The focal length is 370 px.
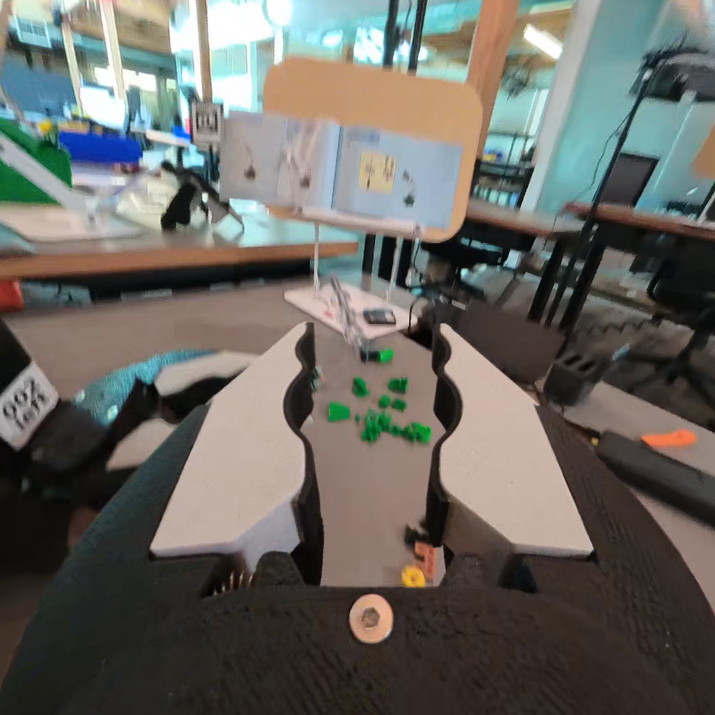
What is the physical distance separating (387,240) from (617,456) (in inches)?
82.18

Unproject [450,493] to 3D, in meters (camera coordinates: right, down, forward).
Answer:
(0.018, 0.026, 0.071)

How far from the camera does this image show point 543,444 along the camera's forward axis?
8.0 centimetres

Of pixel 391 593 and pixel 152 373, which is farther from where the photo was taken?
pixel 152 373

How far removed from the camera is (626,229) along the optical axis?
1393mm

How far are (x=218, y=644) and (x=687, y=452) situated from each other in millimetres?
576

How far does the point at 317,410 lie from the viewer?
432 millimetres

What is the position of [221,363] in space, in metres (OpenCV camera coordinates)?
(-0.076, 0.004, 0.218)

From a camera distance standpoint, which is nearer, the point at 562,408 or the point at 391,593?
the point at 391,593

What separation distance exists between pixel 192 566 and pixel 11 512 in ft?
0.916

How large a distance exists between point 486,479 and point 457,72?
5794mm

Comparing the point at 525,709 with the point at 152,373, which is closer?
the point at 525,709

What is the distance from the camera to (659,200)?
2.999 m

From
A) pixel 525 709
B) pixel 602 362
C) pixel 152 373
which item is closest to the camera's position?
pixel 525 709

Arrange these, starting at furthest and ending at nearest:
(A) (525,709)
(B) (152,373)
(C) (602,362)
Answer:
(C) (602,362)
(B) (152,373)
(A) (525,709)

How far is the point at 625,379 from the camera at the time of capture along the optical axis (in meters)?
2.038

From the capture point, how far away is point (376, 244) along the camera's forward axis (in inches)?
125.62

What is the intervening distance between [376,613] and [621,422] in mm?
548

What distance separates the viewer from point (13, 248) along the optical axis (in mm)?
520

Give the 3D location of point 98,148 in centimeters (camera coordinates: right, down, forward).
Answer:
(-101.6, -82.7, 154.0)

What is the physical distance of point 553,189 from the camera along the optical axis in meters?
3.582

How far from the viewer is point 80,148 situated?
4.940 ft

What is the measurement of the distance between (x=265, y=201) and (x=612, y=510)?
65.0 cm
